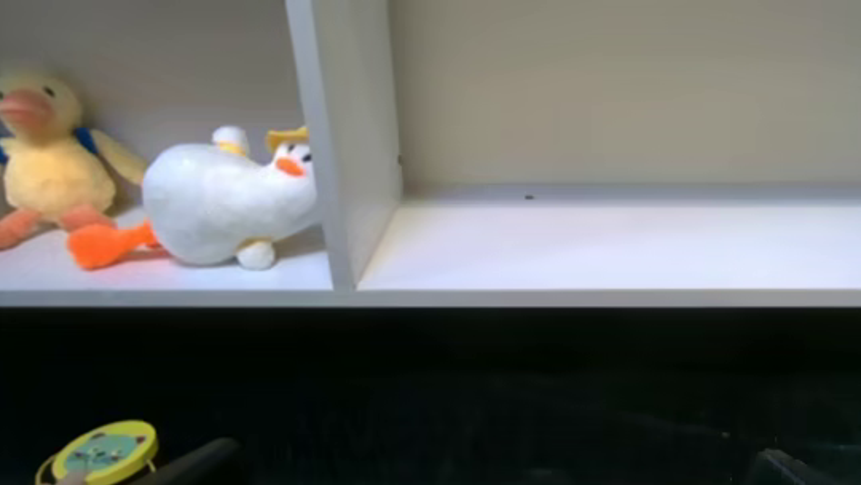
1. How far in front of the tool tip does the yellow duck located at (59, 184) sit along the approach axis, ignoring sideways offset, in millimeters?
Around 295 mm.
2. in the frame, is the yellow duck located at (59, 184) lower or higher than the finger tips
Higher.
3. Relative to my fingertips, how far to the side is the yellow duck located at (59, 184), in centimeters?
Left by 32.9 cm.
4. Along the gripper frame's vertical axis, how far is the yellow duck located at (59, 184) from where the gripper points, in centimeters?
Down by 3.7 cm.
